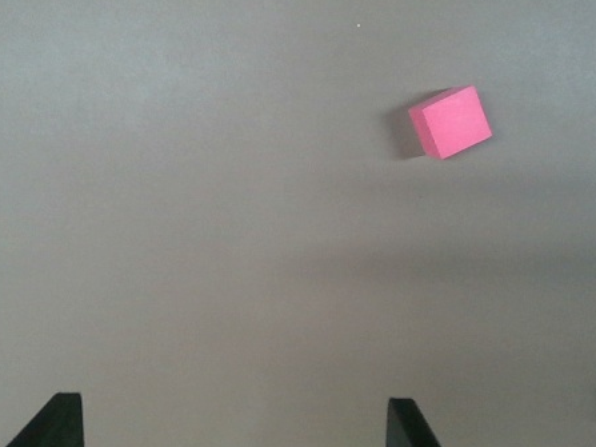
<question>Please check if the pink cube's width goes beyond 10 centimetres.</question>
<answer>no</answer>
